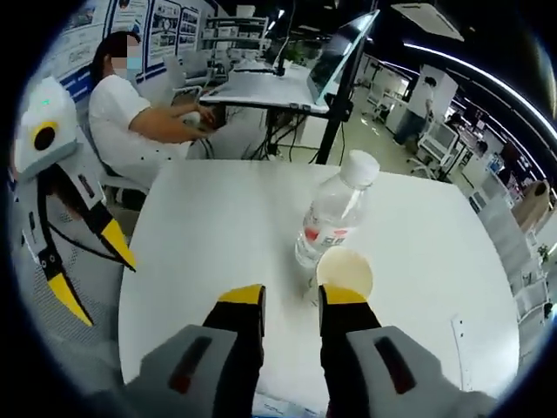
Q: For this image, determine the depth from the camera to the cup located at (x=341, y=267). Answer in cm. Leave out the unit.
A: 19.2
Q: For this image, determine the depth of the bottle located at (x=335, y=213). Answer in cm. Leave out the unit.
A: 17.2
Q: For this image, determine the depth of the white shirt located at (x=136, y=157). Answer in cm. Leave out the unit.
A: 43.7
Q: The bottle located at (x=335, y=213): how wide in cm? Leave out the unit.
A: 5.5
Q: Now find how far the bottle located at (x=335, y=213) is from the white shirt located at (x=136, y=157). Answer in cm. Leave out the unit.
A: 62.2
